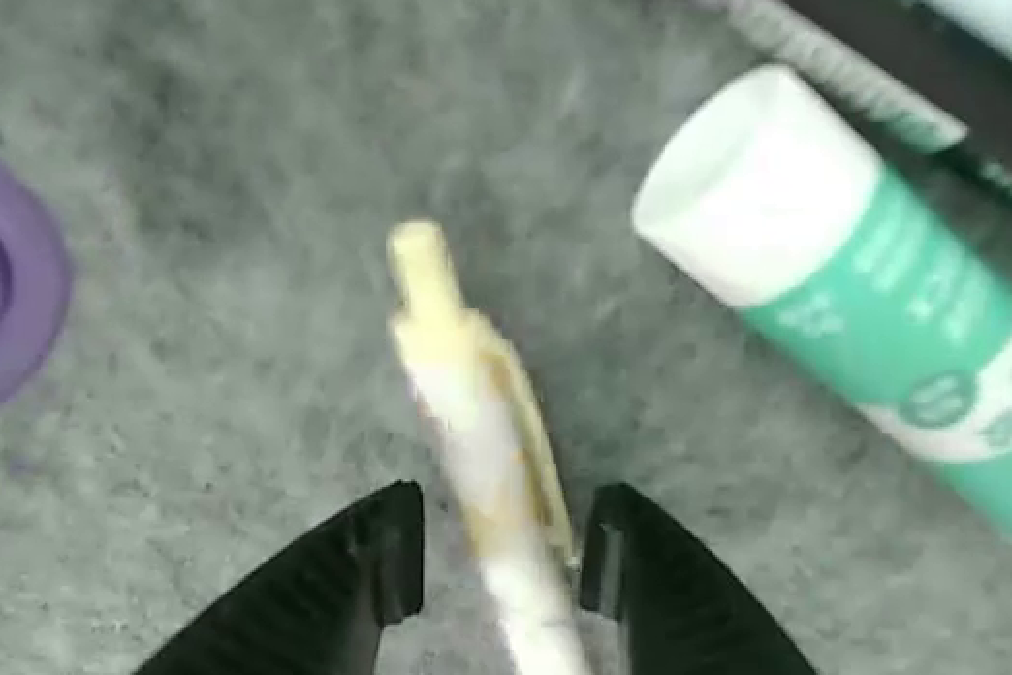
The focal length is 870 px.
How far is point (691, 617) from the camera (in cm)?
10.0
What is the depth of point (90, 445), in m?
0.127
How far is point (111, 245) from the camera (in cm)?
10.9
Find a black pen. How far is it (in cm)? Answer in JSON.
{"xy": [865, 78], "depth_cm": 8.5}
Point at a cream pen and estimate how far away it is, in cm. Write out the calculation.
Position in the image: (491, 470)
Edge pixels: (470, 542), (565, 508)
Apparent size = √((565 - 470)² + (542 - 508)²) = 101 px
Real size ≈ 1.4 cm
Distance from the camera = focal length × real size / apparent size = 870 × 1.4 / 101 = 12.1 cm
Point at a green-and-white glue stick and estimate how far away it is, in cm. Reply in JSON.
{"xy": [865, 313], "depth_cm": 8.3}
